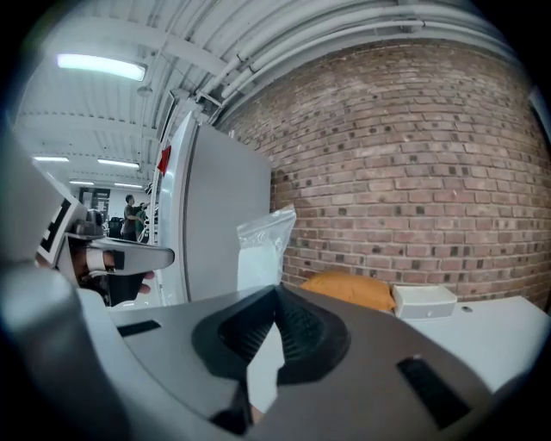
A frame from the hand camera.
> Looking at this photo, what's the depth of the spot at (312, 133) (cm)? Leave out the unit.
72.2
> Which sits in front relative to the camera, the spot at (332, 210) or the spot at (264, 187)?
spot at (332, 210)
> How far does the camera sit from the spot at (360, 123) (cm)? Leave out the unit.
54.5
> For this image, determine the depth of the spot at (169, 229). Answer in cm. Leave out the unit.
38.0
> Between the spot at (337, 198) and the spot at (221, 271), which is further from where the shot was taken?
spot at (337, 198)
